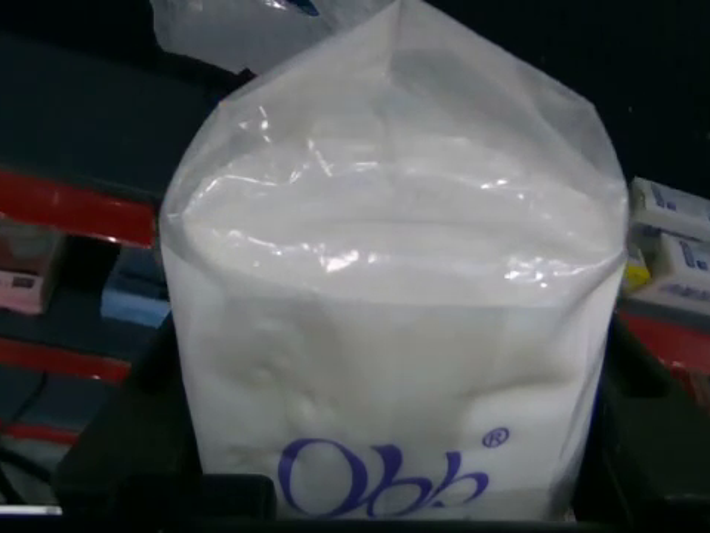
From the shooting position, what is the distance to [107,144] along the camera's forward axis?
37.1 centimetres

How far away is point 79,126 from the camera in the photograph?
373 mm

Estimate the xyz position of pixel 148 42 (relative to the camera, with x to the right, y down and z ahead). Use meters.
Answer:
(-0.187, -0.204, 0.438)

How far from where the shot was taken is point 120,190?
0.354 m

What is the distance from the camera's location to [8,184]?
0.344 meters

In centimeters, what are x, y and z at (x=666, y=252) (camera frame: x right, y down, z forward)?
(25.7, -1.2, 41.0)

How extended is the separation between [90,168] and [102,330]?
16.35 inches

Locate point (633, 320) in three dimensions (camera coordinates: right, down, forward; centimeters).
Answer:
(23.7, 4.6, 42.2)

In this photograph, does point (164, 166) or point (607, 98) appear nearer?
point (164, 166)

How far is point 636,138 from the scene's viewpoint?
2.049ft

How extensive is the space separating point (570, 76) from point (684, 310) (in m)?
0.303

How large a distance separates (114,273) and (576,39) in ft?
2.192

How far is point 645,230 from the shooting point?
1.430ft

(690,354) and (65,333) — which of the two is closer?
(690,354)

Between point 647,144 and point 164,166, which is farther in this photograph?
point 647,144

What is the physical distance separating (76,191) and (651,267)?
1.508 feet

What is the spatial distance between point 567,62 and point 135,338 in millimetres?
672

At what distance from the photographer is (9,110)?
364 millimetres

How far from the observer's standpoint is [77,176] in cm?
34.8

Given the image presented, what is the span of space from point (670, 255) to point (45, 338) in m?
0.752

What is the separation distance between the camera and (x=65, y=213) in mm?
355
